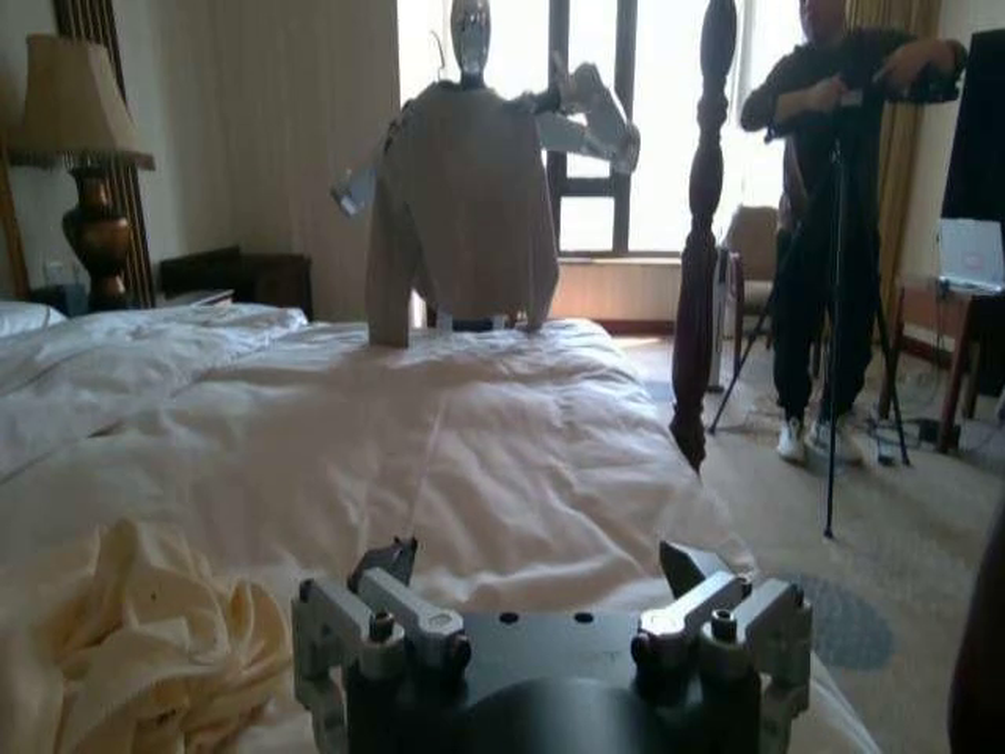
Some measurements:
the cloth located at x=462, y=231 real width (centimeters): 50
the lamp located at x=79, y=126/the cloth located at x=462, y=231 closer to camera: cloth
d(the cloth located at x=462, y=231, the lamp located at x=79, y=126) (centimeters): 153
